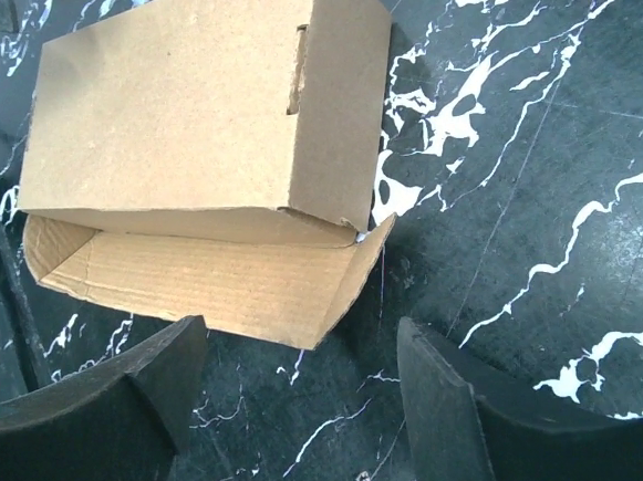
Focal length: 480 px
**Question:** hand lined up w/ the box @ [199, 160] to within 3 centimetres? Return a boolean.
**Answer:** false

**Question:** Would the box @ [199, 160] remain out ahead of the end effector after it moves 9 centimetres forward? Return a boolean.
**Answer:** false

